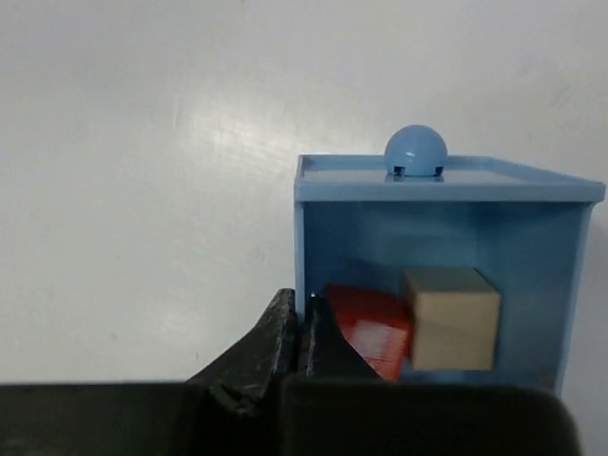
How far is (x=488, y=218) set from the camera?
17.6 centimetres

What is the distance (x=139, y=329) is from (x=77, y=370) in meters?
0.056

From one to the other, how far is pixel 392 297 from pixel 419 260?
2.0 cm

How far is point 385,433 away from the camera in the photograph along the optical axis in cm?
3.1

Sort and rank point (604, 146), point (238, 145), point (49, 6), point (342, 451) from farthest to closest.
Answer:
point (49, 6) > point (238, 145) > point (604, 146) > point (342, 451)

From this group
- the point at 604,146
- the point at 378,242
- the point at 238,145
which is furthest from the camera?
the point at 238,145

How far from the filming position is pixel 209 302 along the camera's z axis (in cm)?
30.1

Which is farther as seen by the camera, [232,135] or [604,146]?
[232,135]

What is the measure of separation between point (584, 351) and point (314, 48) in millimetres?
226

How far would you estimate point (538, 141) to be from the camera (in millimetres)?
255

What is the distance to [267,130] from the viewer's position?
288 millimetres

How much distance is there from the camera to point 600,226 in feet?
0.815

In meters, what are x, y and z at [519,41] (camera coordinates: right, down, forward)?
(0.115, -0.099, 0.255)

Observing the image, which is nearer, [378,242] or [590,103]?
[378,242]

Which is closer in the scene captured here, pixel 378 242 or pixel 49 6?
pixel 378 242

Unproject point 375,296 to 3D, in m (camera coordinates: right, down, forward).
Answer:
(0.027, 0.025, 0.178)

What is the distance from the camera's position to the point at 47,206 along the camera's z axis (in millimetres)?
325

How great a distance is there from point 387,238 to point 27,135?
0.866 ft

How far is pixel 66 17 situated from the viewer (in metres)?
0.316

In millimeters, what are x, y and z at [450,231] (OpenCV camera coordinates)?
(57, 1, 185)

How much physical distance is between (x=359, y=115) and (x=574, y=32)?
0.391 feet

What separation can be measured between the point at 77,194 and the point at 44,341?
0.104 metres

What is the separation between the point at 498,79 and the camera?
258mm
